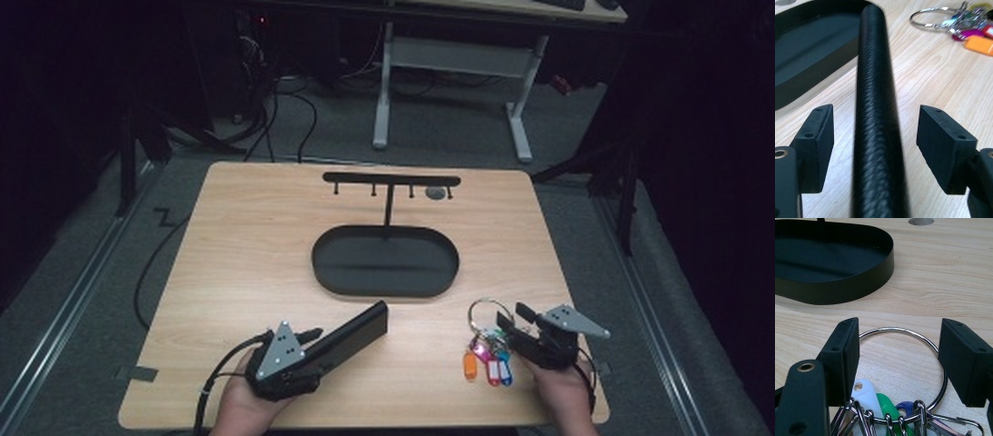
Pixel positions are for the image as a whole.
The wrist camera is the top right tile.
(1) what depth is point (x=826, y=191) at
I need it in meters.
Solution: Its depth is about 0.15 m.
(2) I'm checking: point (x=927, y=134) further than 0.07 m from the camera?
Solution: yes
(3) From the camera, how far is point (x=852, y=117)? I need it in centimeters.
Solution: Around 20 cm.
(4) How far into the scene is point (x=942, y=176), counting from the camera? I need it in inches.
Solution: It's 3 in away.
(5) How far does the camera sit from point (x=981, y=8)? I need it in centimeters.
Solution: It's 37 cm away.
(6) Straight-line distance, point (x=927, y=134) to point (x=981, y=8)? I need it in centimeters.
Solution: Somewhere around 36 cm.
